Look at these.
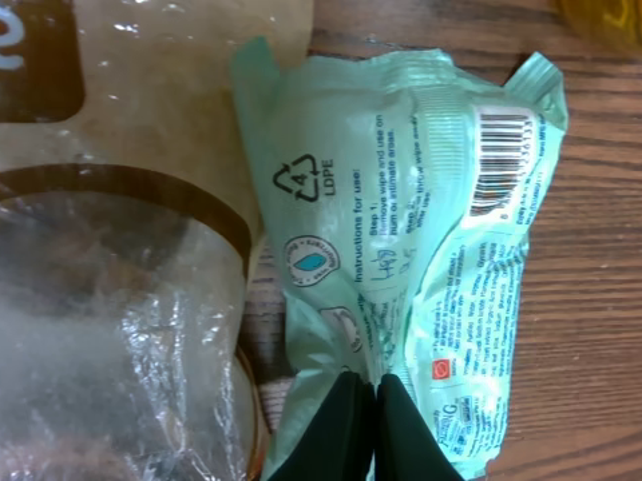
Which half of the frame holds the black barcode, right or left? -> right
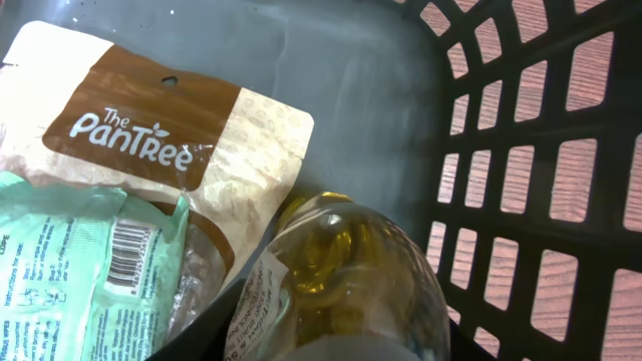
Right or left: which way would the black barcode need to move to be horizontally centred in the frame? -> right
